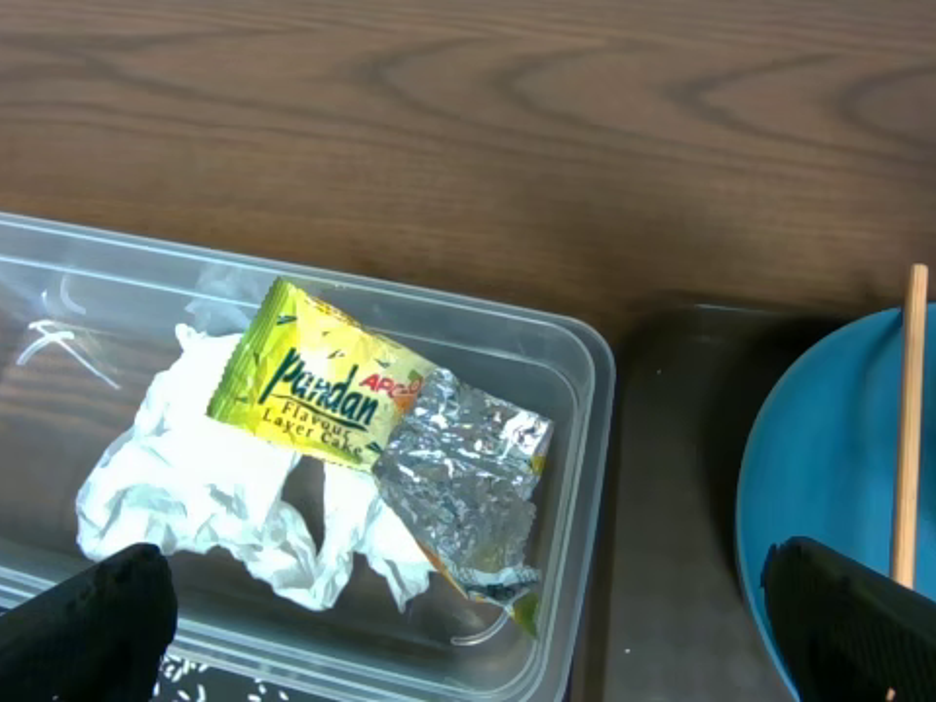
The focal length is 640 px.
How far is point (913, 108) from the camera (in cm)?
36.9
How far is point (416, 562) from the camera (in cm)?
27.0
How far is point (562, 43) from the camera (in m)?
0.405
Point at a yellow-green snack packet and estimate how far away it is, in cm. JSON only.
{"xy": [318, 389], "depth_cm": 24.1}
